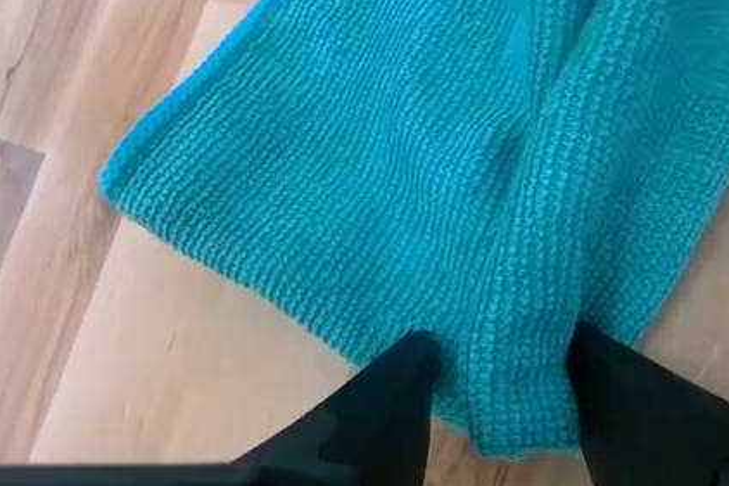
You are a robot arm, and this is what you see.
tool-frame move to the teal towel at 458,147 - 0.7 cm to the left, then 3.7 cm up, then 1.8 cm forward
